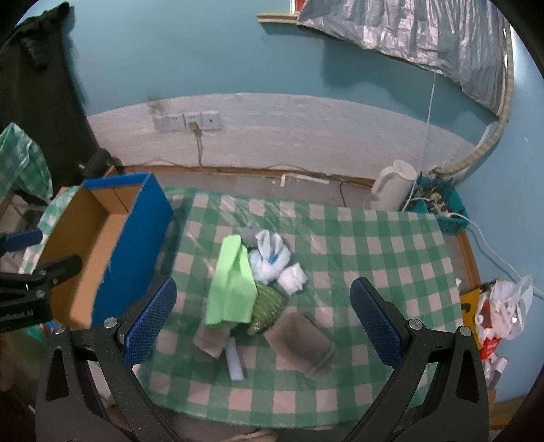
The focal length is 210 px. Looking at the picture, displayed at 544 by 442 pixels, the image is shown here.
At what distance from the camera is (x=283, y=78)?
63.9cm

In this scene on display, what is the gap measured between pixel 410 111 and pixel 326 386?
3.096ft

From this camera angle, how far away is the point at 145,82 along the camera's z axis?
2.163 feet

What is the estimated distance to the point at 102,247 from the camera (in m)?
0.366

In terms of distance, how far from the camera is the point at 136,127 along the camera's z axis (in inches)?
33.48

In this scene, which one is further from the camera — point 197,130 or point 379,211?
point 197,130

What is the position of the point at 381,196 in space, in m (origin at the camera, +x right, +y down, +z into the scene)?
(0.511, -0.101, 0.797)

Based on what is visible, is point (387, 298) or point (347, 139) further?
point (347, 139)

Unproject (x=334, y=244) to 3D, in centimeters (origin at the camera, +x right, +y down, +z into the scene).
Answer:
(13.5, 4.5, 37.9)

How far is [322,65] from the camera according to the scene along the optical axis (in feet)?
1.864

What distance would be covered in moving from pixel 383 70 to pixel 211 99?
0.681m

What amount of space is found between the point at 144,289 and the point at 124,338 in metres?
0.297

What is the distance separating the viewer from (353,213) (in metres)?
0.401

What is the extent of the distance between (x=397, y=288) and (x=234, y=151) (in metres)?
0.859

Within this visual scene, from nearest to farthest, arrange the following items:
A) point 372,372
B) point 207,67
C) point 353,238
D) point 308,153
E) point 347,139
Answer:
1. point 372,372
2. point 353,238
3. point 207,67
4. point 347,139
5. point 308,153

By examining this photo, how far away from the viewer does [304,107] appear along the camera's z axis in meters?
0.723

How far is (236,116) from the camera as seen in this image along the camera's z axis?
790 millimetres
